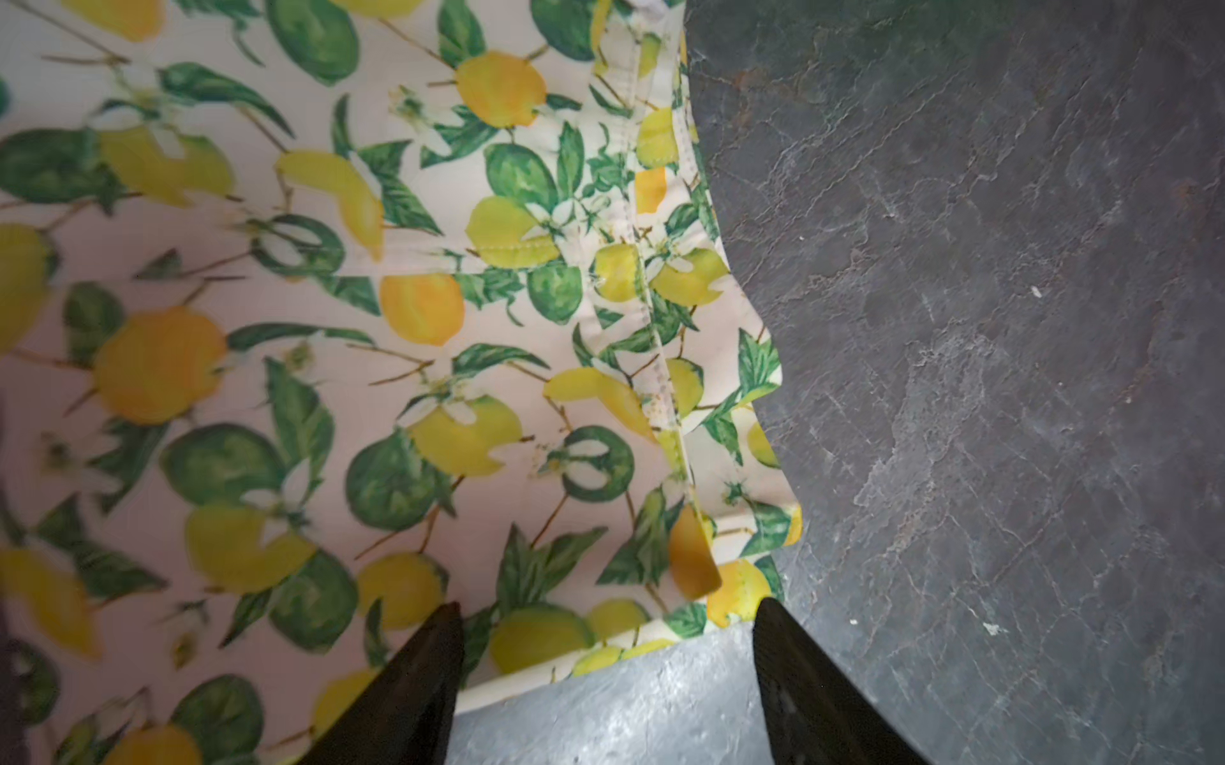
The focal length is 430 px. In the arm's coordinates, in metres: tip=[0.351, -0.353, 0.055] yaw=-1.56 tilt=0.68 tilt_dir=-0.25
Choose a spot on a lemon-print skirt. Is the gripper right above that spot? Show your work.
Lemon-print skirt: pixel (389, 362)
Where the gripper would land: (602, 624)
Gap right in the picture ≈ -0.051 m
Gap up in the picture ≈ 0.057 m
Picture right, in the arm's axes = (cos(yaw), sin(yaw)) = (cos(-1.56), sin(-1.56)) = (0.011, -1.000)
Picture up, in the arm's axes = (-sin(yaw), cos(yaw)) = (1.000, 0.011)
Move = gap right * picture right + gap up * picture up = -0.051 * (0.011, -1.000) + 0.057 * (1.000, 0.011) = (0.056, 0.052) m
Goal = tip + move = (0.351, -0.353) + (0.056, 0.052) = (0.407, -0.301) m
Distance to move = sqrt(0.056^2 + 0.052^2) = 0.076 m
Lined up (within 0.02 m)? 0.076 >= 0.02, so no
